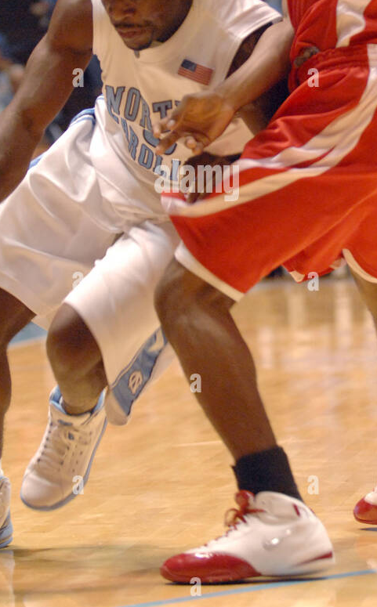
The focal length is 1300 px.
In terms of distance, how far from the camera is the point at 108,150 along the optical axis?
11.2ft

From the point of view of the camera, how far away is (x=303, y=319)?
314 inches

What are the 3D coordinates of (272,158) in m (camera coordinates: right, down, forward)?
(0.18, -0.31, 2.79)

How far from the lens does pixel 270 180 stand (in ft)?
9.11

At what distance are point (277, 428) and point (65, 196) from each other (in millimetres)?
1666

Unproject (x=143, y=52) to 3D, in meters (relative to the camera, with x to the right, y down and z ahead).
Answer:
(-0.11, -0.61, 3.14)

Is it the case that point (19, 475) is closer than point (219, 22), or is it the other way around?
point (219, 22)

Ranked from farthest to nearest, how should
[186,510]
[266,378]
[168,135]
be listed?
1. [266,378]
2. [186,510]
3. [168,135]

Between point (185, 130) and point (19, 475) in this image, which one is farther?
point (19, 475)

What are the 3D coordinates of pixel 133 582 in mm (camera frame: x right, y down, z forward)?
(-122, 619, 2939)

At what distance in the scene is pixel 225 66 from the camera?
3132 mm

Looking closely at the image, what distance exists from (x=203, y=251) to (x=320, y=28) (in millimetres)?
588

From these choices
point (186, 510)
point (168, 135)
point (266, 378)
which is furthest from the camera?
point (266, 378)

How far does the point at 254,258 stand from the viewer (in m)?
2.82

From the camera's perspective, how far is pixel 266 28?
3139 mm

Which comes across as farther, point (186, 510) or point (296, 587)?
point (186, 510)

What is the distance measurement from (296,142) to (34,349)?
481cm

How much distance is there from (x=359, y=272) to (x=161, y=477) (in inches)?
43.4

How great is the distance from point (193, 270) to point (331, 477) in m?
1.32

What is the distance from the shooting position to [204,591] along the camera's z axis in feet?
9.27

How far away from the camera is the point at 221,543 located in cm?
287

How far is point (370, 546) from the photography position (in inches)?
126

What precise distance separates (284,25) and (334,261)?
22.9 inches
